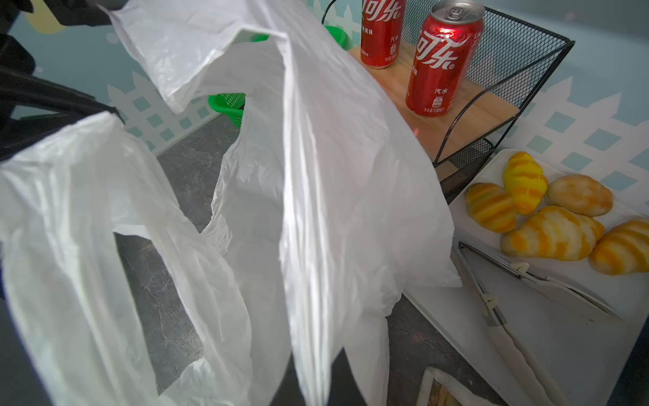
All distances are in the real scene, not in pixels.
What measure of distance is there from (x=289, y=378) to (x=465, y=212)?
0.453m

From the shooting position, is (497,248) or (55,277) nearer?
(55,277)

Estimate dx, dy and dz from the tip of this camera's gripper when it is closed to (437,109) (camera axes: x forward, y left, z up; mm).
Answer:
(211, -160, 157)

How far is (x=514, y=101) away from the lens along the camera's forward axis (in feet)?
1.053

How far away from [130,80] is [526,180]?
0.866 meters

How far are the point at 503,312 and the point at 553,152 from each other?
30.7cm

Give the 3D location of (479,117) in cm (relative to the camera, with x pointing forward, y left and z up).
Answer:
(31.8, -22.6, 10.0)

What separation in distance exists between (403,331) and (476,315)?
0.109m

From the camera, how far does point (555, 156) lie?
1.407ft

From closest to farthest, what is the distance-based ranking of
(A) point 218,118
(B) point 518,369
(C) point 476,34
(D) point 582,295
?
(C) point 476,34
(B) point 518,369
(D) point 582,295
(A) point 218,118

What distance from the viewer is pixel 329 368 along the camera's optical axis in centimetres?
6.3

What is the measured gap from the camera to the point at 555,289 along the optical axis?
0.322 metres

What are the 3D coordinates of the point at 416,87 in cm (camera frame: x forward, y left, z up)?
(30.2, -13.0, 13.2)

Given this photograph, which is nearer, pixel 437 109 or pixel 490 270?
pixel 437 109

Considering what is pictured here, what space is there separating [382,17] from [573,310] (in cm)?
48.1

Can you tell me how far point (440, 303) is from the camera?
350 mm

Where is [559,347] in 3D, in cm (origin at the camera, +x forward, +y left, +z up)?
(30.8, -32.7, -19.5)

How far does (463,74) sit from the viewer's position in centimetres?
27.5

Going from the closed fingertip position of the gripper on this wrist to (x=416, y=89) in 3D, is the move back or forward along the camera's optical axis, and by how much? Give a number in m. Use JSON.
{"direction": "forward", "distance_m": 0.208}

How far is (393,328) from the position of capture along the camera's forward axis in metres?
0.345

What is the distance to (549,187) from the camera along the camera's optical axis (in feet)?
1.320

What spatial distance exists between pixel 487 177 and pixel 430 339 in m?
0.308

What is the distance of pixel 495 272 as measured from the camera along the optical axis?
360 millimetres

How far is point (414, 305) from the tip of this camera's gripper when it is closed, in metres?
0.320

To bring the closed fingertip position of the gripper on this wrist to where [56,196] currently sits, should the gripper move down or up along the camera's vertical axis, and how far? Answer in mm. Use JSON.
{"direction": "up", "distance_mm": 50}

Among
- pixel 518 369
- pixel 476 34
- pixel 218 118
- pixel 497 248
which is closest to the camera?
pixel 476 34

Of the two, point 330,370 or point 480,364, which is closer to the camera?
point 330,370
